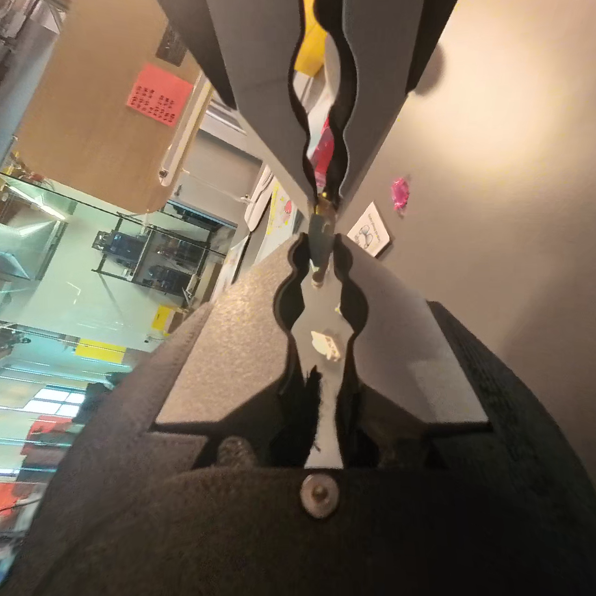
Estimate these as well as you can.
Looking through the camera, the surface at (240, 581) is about 4.6 cm away.
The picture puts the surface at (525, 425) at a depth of 6.3 cm.
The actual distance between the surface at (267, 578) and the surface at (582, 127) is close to 17.5 cm.
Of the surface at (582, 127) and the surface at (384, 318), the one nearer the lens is the surface at (384, 318).
